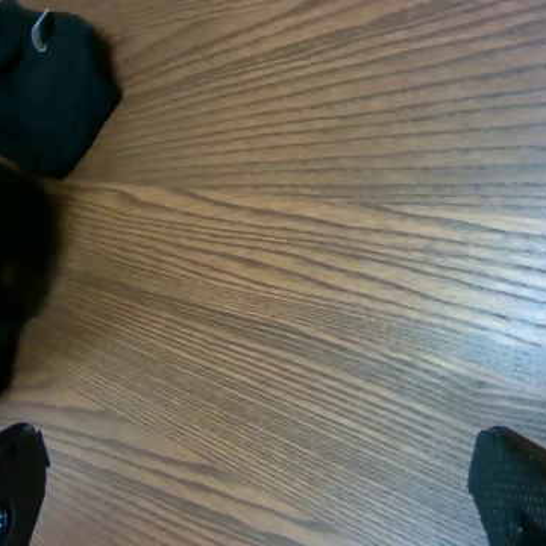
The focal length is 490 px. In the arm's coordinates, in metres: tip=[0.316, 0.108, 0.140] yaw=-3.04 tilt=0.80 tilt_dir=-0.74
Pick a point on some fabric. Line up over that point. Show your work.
Fabric: at (38, 97)
Where the gripper would land: (450, 388)
Gap right in the picture ≈ -0.333 m
Gap up in the picture ≈ 0.227 m
Picture right, in the arm's axes = (cos(yaw), sin(yaw)) = (cos(-3.04), sin(-3.04)) = (-0.995, -0.101)
Picture up, in the arm's axes = (-sin(yaw), cos(yaw)) = (0.101, -0.995)
Move = gap right × picture right + gap up × picture up = -0.333 × (-0.995, -0.101) + 0.227 × (0.101, -0.995) = (0.354, -0.192) m
New position = tip + move = (0.316, 0.108) + (0.354, -0.192) = (0.670, -0.084) m
Distance to move = √(0.354² + (-0.192)²) = 0.403 m
Lined up already (within 0.02 m)? 0.403 ≥ 0.02, so no
